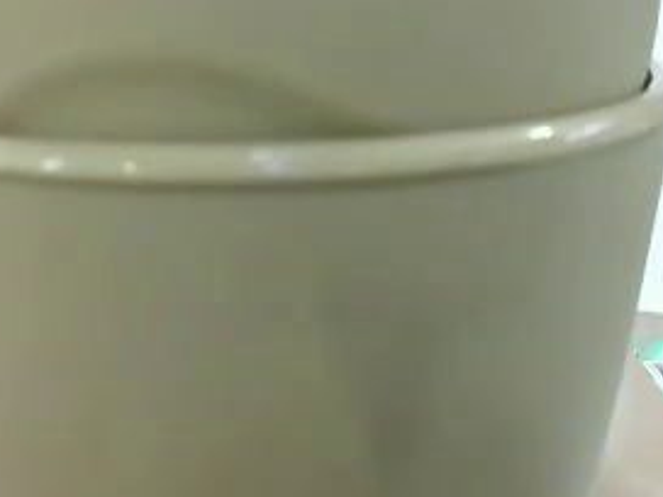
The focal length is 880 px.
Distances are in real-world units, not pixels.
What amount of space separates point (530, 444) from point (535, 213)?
0.081 feet

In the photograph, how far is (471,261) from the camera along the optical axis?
65 millimetres

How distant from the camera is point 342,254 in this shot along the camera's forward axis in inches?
2.43

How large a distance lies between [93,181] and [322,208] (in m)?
0.016

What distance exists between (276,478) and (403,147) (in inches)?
1.15

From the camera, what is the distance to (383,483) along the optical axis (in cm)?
7.2

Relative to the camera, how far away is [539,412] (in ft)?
0.254

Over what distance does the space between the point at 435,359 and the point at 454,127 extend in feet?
0.060

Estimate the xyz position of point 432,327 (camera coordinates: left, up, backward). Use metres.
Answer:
(-0.008, -0.006, -0.067)

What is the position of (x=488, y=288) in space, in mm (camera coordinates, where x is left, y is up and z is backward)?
(-12, -3, -67)

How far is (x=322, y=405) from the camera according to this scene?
68 millimetres

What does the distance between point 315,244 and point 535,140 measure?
0.018 m

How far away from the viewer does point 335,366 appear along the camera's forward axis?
0.066 metres

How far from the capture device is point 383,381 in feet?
0.222

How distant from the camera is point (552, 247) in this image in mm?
68

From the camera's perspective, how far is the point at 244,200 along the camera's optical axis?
0.193ft

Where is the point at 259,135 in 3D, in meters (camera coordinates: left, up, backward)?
(0.005, 0.008, -0.059)
